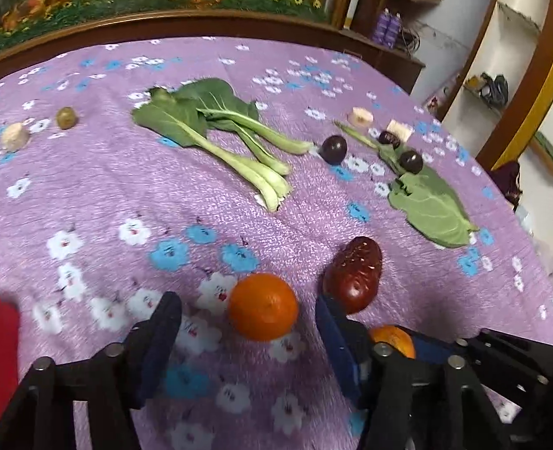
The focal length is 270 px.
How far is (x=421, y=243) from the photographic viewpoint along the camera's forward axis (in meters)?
0.202

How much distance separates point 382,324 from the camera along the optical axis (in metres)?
0.148

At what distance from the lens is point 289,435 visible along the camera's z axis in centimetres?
10.0

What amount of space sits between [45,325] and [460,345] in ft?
0.752

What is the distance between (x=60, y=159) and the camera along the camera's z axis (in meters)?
0.167

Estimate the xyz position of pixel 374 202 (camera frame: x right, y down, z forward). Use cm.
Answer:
(8.5, -1.9, 21.7)

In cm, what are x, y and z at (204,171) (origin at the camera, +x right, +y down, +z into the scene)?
(-5.3, -4.0, 18.9)

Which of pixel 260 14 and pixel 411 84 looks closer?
pixel 260 14

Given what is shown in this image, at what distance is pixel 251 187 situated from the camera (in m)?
0.190

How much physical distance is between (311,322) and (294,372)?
0.100ft

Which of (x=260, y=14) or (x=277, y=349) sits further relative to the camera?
(x=260, y=14)

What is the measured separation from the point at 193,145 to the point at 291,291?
0.485 feet

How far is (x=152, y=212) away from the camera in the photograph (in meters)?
0.157

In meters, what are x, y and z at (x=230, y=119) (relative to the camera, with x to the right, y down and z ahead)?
(-0.041, -0.098, 0.229)

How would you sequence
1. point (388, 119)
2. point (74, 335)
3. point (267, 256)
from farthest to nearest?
point (388, 119) > point (267, 256) > point (74, 335)

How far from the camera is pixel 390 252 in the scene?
7.32 inches

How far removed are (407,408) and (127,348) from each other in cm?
8.8

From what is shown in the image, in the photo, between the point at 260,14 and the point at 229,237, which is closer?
the point at 229,237

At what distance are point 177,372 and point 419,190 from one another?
245 millimetres

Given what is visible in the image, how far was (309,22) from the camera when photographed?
1.000 metres

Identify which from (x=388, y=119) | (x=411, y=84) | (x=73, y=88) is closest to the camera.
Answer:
(x=73, y=88)

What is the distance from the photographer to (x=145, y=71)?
0.292 m

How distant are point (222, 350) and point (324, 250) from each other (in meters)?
0.089
